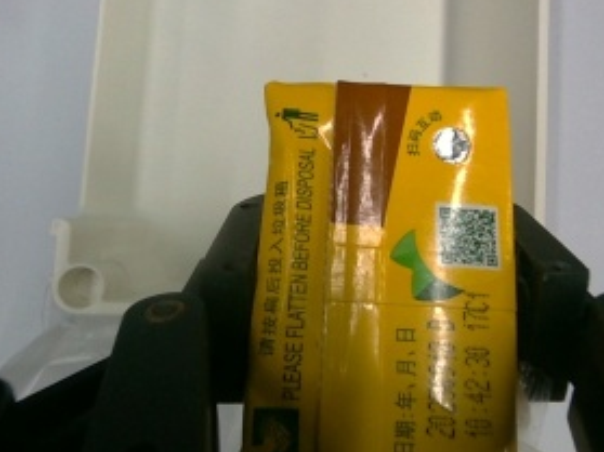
Tell me if the point at (x=156, y=24) is beyond 0.2 metres from the camera.
Answer:
yes
Please tell me whether the point at (x=351, y=306) or the point at (x=172, y=228) is farther from the camera.
Answer:
the point at (x=172, y=228)
Not the pixel distance, the real one: how far is the point at (x=156, y=24) from the point at (x=180, y=59)?
Answer:
0.025 metres
Distance of the point at (x=533, y=161) from the lens?
Answer:
0.191 metres
How far from the point at (x=317, y=135) is the point at (x=533, y=161)?
Answer:
0.149 metres
Give me the range from the camera to the point at (x=180, y=59).
Answer:
0.274 metres
which of the point at (x=579, y=251) and the point at (x=317, y=135) does the camera see from farther away
Answer:
the point at (x=579, y=251)
If you measured straight from the point at (x=579, y=251) to the point at (x=172, y=228) with a ruler, what would you get?
Answer:
0.237 metres
